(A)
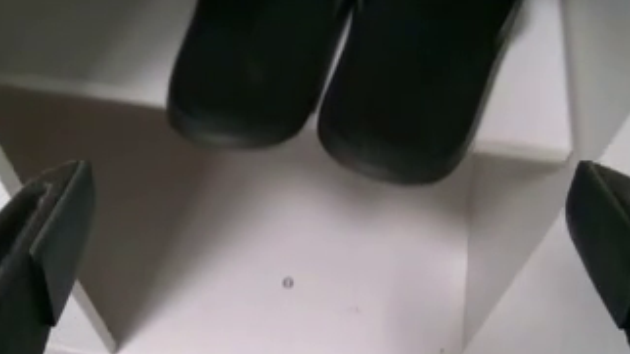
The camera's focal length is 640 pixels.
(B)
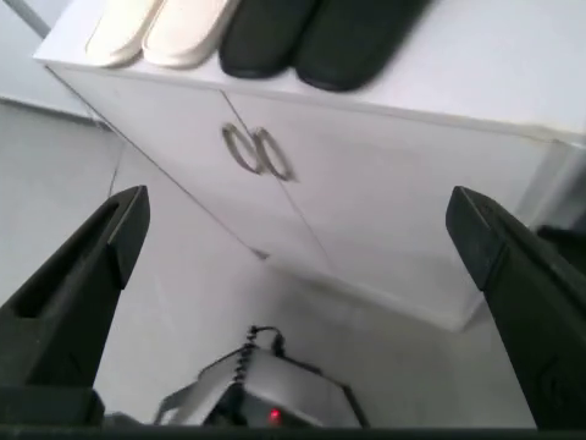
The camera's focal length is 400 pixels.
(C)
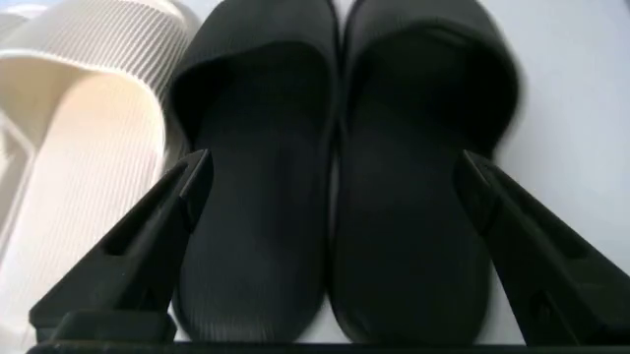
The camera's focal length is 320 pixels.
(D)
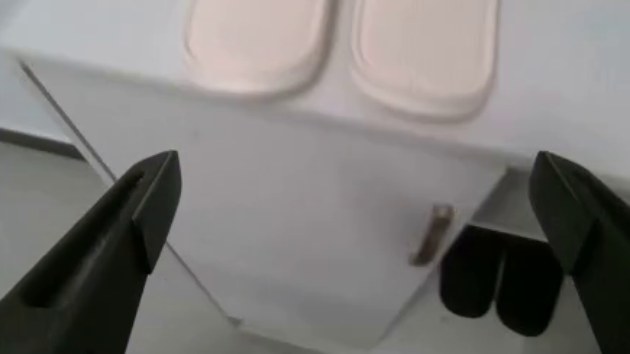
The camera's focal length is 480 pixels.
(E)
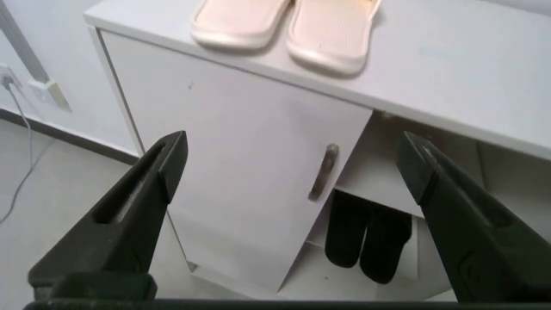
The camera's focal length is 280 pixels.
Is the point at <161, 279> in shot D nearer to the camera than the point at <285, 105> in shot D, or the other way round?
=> I'd say the point at <285, 105> in shot D.
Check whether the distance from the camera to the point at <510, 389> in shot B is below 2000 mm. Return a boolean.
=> True
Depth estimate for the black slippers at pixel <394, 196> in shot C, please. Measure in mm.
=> I'd estimate 210 mm.
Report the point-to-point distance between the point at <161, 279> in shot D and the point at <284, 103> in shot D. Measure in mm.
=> Best guess: 770 mm.
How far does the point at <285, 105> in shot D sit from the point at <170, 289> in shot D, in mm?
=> Roughly 766 mm in a straight line.
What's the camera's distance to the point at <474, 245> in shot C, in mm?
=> Depth: 200 mm.
